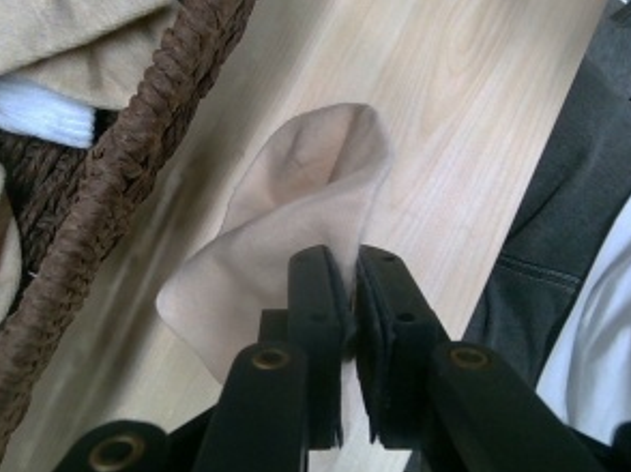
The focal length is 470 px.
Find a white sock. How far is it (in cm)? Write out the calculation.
Pixel: (20, 106)
Opposite edges: (17, 131), (34, 82)
Size in pixels = √((34 - 17)² + (131 - 82)²) = 52 px
True size ≈ 1.9 cm
Depth = focal length × true size / size in pixels = 470 × 1.9 / 52 = 17.2 cm
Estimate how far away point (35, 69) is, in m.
0.17
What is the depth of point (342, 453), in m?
0.23
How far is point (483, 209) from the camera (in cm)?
25.5
